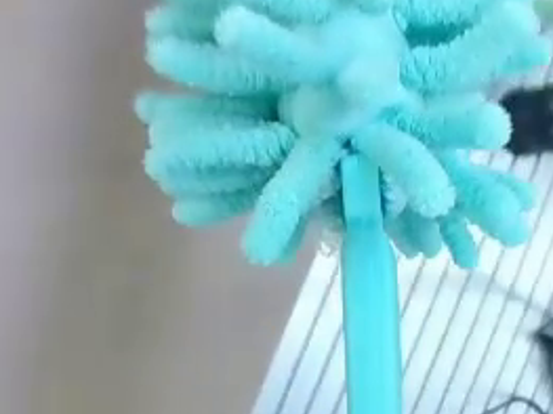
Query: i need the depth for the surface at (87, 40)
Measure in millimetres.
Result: ~566 mm
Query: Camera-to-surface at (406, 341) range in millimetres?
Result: ~808 mm
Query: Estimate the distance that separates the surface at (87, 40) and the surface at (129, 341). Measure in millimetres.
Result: ~234 mm
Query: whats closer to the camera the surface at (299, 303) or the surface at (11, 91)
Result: the surface at (11, 91)
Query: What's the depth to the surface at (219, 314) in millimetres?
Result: ~601 mm
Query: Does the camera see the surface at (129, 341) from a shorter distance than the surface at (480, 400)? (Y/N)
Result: Y
